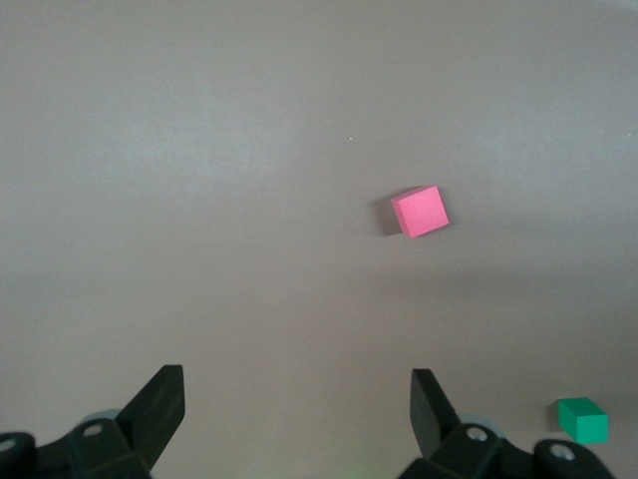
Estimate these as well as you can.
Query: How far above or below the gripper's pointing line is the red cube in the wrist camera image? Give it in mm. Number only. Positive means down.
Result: -75
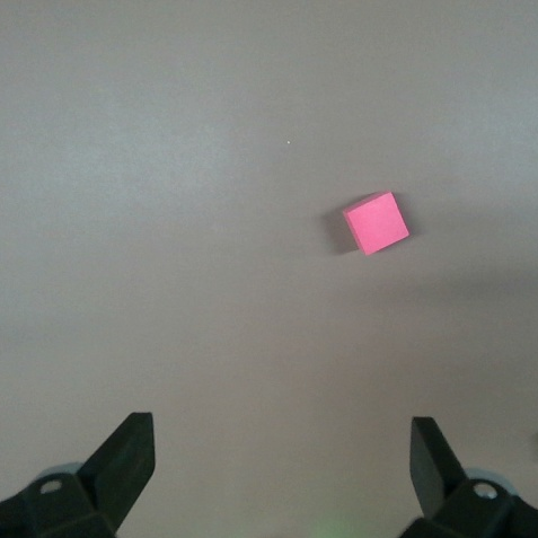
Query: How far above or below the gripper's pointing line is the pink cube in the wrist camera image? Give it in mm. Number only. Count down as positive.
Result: -92
